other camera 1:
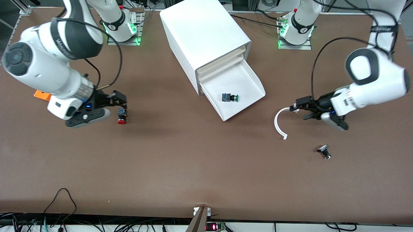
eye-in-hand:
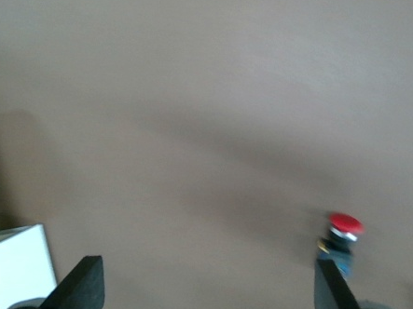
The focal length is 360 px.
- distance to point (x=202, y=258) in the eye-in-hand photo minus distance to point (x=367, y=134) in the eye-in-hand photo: 7.8 centimetres
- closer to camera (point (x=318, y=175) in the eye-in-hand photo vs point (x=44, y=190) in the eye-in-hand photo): Point (x=318, y=175) in the eye-in-hand photo
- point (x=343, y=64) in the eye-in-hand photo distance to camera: 41.6 centimetres
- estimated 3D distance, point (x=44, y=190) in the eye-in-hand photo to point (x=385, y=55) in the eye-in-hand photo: 49.4 centimetres
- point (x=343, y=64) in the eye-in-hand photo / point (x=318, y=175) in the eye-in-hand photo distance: 13.9 centimetres
